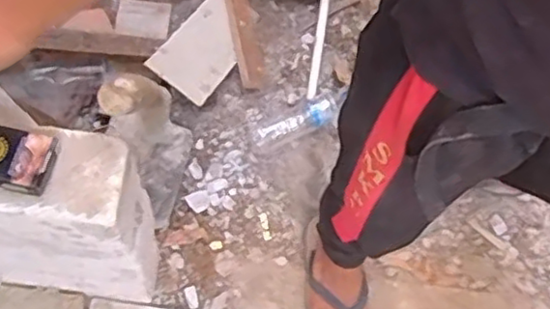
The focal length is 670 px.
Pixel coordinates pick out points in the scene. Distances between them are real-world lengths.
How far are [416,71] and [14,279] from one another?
2.741 feet

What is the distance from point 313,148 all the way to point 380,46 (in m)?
0.774

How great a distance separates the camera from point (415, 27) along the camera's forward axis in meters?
0.489

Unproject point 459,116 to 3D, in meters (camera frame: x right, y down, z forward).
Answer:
(0.137, -0.029, 0.518)

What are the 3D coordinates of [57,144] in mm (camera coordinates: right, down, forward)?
(-221, -10, 662)

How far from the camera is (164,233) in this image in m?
1.263

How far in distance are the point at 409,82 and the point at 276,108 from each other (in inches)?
33.75

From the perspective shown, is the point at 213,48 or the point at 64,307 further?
the point at 213,48

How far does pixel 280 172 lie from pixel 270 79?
0.203 meters

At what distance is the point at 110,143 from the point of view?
692 millimetres

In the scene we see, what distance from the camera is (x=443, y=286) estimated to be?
1285 mm

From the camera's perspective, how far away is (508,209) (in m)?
1.341

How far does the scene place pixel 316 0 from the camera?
150.3 centimetres

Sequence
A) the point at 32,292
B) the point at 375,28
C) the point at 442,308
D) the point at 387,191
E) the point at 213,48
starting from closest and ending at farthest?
the point at 375,28, the point at 387,191, the point at 32,292, the point at 442,308, the point at 213,48

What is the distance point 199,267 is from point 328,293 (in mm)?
241

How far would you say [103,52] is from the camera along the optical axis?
1320 millimetres

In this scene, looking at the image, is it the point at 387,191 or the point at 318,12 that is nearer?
the point at 387,191

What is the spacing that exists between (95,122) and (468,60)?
39.94 inches

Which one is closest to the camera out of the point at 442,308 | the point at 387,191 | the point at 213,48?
the point at 387,191

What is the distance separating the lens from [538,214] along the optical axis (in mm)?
1339

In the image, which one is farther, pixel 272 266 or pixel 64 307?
pixel 272 266

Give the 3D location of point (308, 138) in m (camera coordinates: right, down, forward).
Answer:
(0.067, -0.032, 1.372)

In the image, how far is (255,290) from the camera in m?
1.243
